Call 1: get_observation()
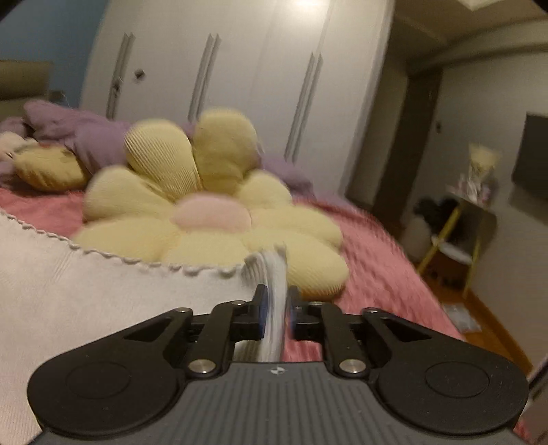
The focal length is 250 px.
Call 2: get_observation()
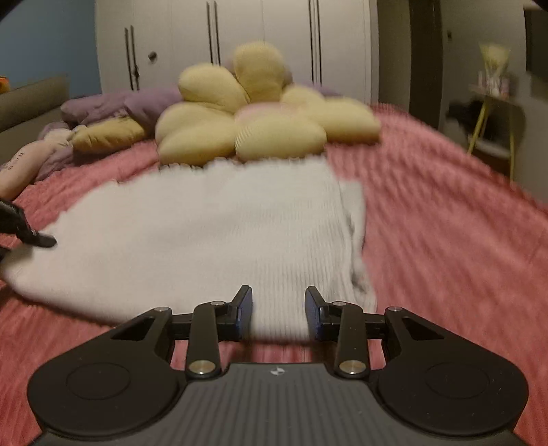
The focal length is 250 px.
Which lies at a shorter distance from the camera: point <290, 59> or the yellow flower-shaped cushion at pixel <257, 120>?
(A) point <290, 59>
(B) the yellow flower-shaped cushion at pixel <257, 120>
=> B
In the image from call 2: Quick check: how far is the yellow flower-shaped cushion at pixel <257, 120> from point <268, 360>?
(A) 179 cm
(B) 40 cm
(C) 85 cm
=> B
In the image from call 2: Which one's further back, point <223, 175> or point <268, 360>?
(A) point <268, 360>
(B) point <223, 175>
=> B
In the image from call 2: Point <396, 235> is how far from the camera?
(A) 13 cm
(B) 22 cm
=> B
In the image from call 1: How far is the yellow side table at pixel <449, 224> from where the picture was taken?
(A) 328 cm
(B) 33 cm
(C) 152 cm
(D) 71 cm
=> C
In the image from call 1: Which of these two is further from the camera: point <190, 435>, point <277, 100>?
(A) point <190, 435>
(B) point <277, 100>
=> B
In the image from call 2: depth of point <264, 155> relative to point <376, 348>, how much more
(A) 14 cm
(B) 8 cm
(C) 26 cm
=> C
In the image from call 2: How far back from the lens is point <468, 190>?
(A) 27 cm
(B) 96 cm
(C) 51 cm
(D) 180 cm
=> A
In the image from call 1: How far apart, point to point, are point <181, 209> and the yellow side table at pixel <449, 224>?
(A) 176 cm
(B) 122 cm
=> A
